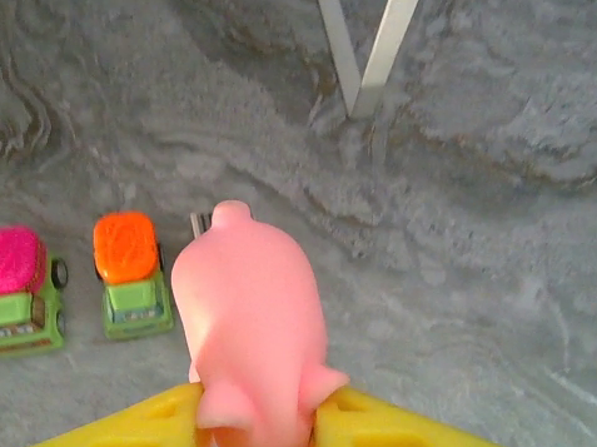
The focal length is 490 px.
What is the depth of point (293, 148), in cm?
25.5
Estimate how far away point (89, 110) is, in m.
0.26
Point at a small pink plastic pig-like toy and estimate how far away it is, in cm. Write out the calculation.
Pixel: (243, 279)
Endpoints: (191, 361), (323, 318)
Size in pixels = √((323 - 191)² + (361 - 318)²) = 139 px
Physical size ≈ 2.6 cm
Distance from the camera = focal length · physical size / size in pixels = 490 · 2.6 / 139 = 9.2 cm
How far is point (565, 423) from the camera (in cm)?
20.8
